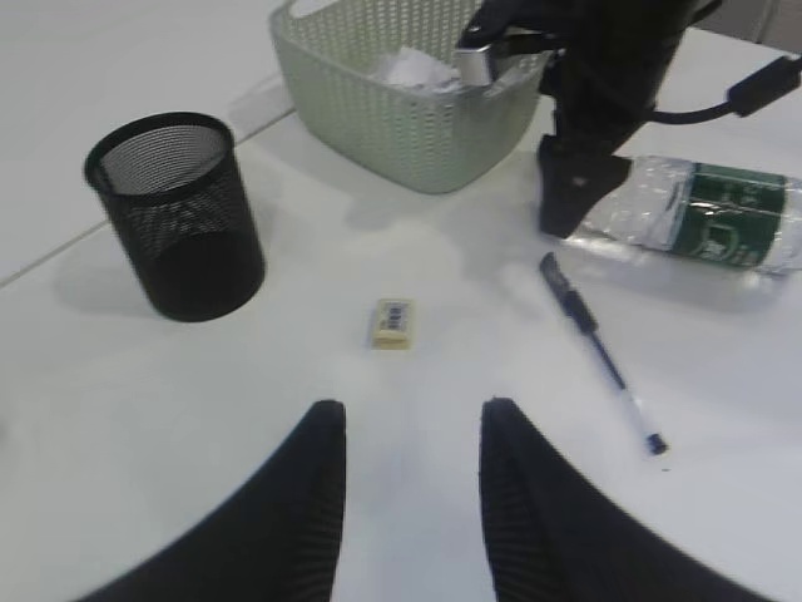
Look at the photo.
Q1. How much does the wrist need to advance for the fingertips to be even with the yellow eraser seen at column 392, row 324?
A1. Close to 24.4 cm.

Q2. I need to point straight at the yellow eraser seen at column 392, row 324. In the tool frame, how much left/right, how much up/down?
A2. Move 1.0 cm to the left and 8.9 cm down.

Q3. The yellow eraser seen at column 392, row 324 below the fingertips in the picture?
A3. No.

